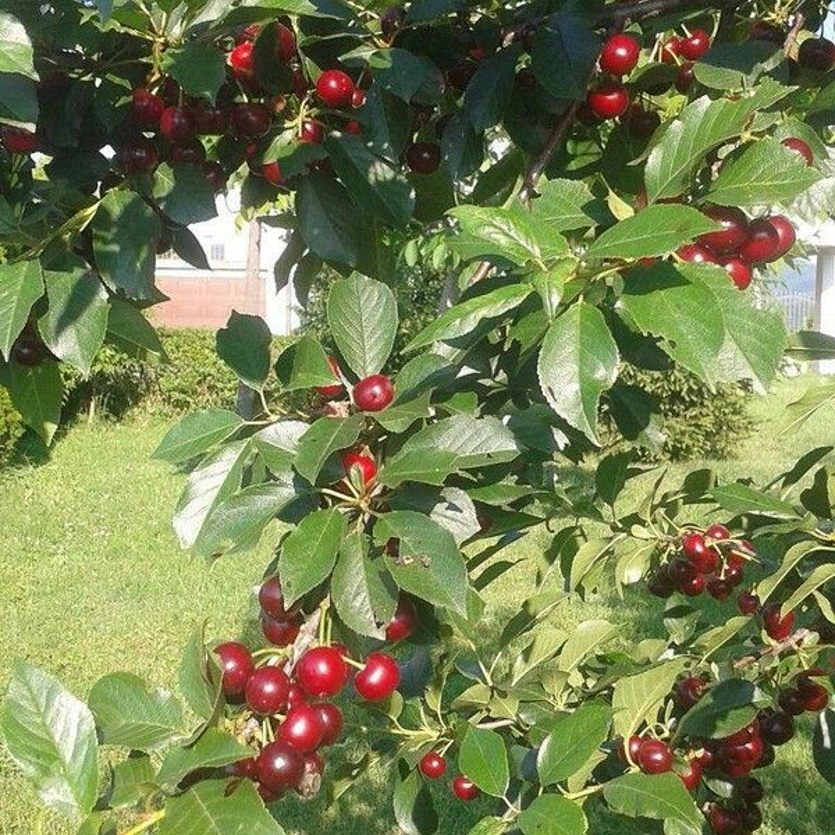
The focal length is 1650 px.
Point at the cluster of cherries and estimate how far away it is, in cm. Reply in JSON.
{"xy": [301, 695], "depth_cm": 64.7}
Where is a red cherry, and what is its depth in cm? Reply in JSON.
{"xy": [234, 667], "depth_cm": 65.2}
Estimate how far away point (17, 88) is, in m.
0.711
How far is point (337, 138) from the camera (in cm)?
80.2
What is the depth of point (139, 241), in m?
0.761
